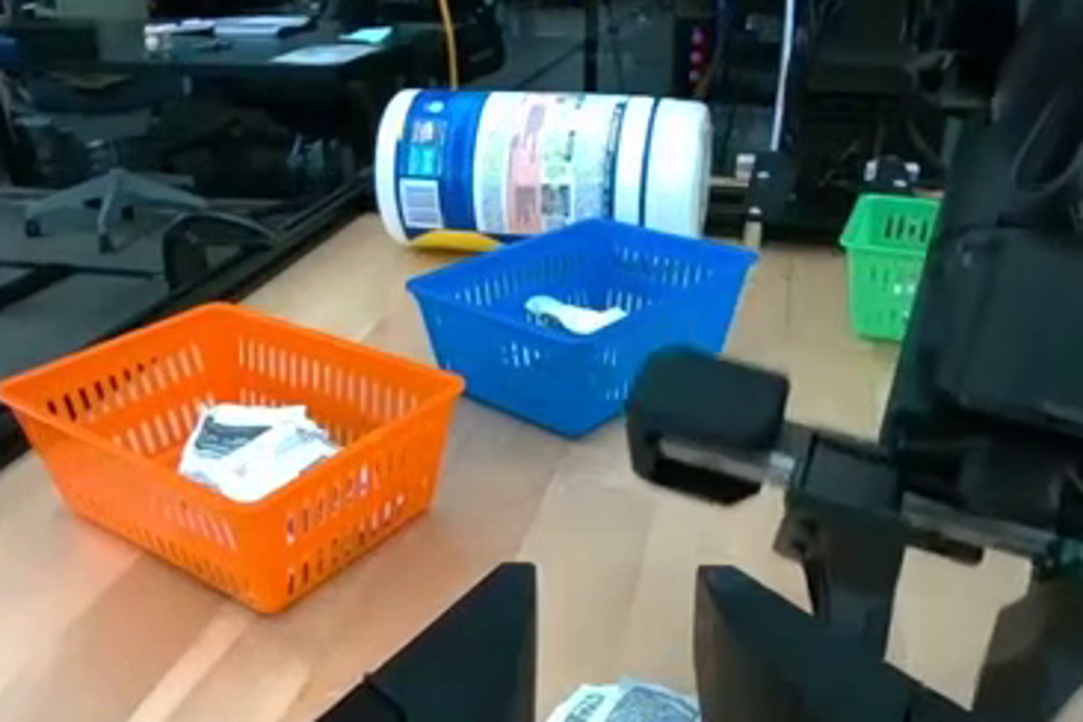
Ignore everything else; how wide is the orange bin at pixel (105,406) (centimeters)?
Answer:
17.1
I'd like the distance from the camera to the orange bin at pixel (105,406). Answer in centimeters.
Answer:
41.0
